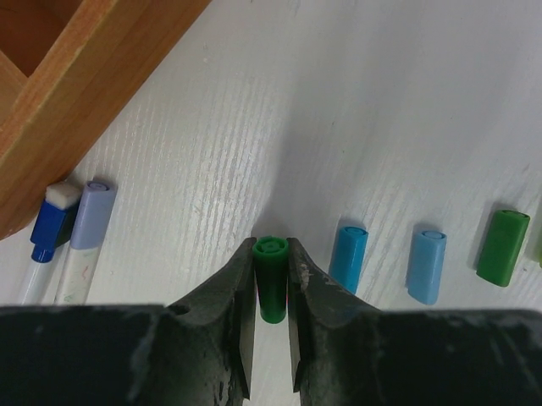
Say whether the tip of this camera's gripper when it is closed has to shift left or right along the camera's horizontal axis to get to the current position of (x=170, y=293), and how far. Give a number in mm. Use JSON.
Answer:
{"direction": "left", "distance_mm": 50}

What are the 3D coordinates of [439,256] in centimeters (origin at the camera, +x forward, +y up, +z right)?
(13.6, -2.3, 6.8)

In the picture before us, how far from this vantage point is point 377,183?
13.7 cm

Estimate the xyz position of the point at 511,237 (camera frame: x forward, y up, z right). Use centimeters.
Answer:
(13.2, -1.4, 9.5)

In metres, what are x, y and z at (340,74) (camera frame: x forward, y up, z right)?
(0.127, 0.050, 0.025)

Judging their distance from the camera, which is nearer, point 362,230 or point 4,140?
point 4,140

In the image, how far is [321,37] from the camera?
0.124m

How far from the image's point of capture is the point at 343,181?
5.45 inches

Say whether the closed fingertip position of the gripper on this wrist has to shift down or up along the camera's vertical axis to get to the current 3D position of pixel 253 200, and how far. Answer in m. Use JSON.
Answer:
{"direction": "up", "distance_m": 0.020}

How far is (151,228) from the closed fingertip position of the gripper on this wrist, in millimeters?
56

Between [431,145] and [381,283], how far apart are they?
0.065 meters

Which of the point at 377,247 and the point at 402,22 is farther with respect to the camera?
the point at 377,247

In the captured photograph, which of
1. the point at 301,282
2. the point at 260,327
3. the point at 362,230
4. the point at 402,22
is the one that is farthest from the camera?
the point at 260,327

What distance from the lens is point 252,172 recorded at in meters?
0.141

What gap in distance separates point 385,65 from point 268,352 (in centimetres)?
14.2

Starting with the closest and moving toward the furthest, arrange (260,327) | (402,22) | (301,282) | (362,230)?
(301,282), (402,22), (362,230), (260,327)

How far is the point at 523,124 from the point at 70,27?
0.156 m

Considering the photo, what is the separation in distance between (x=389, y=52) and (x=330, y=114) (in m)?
0.031

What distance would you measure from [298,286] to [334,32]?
3.70 inches

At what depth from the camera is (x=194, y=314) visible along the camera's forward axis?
0.231 ft

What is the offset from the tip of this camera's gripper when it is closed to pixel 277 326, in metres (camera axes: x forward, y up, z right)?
(0.013, -0.042, 0.003)

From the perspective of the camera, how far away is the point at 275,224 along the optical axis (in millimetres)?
147

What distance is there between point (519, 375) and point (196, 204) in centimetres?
13.1

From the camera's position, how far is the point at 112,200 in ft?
0.487

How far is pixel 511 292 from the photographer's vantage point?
0.479 feet

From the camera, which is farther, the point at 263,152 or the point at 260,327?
the point at 260,327

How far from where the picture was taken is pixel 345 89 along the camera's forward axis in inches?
5.05
